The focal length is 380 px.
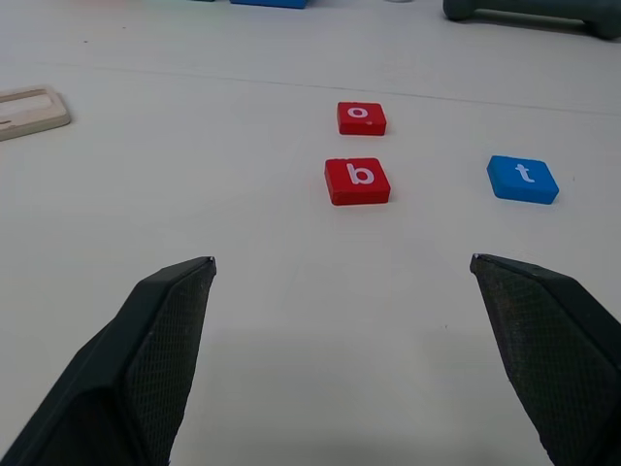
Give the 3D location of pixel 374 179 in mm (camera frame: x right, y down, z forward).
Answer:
(38, -29, 210)

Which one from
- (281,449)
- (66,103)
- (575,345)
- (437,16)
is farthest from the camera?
(437,16)

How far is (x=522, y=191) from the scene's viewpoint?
0.714 ft

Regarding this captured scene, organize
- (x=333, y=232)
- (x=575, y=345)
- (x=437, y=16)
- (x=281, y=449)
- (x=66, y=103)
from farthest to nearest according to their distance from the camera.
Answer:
1. (x=437, y=16)
2. (x=66, y=103)
3. (x=333, y=232)
4. (x=281, y=449)
5. (x=575, y=345)

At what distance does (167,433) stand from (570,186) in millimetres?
265

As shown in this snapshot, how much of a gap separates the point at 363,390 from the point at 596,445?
0.264 ft

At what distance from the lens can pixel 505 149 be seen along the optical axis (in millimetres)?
266

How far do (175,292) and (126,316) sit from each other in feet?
0.035

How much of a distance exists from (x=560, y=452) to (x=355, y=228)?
0.471 ft

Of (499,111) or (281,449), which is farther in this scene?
(499,111)

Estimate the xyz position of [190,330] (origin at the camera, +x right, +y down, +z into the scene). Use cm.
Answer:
(-2.5, 2.2, 8.4)

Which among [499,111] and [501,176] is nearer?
[501,176]

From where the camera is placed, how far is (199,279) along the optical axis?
0.091m

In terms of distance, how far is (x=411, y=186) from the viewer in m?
0.232

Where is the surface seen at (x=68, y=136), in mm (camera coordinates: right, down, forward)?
(-156, -63, 250)

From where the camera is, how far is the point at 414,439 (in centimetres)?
11.5

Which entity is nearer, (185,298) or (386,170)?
(185,298)

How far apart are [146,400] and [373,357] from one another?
0.098 meters

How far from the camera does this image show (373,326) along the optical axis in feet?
0.508

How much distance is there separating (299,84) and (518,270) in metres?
0.279

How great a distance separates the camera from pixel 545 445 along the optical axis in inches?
2.86

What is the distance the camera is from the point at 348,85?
32.8 cm

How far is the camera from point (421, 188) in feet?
0.759
